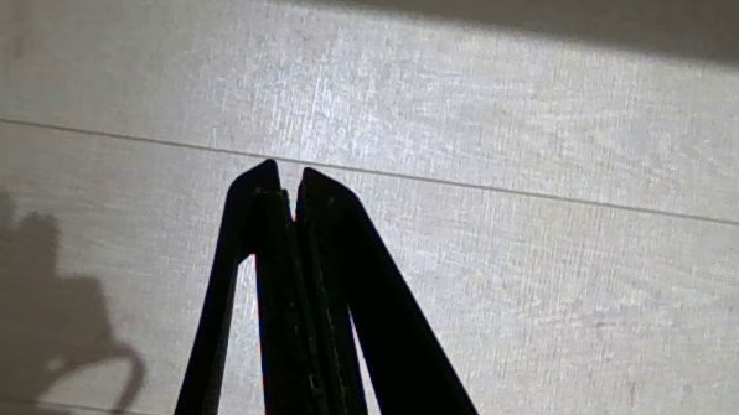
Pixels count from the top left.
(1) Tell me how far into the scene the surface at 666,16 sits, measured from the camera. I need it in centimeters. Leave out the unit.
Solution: 66.0
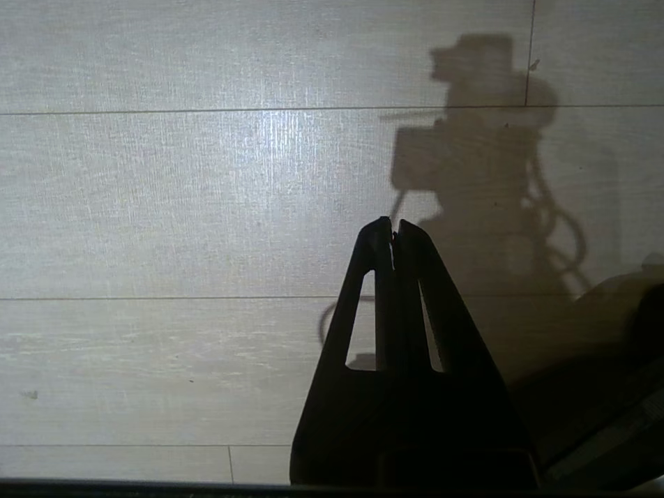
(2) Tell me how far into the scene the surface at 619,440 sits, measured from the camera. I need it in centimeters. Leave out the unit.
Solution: 28.8
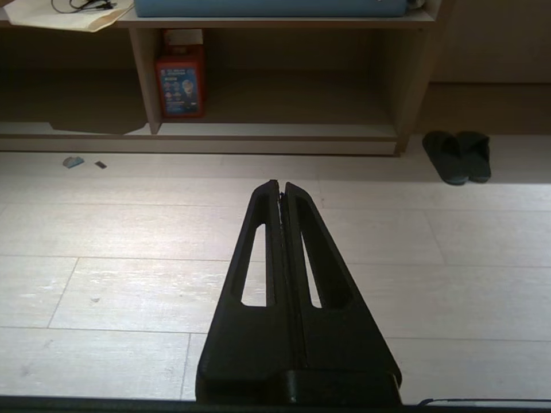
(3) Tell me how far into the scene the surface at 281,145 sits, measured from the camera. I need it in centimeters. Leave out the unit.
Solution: 122.1
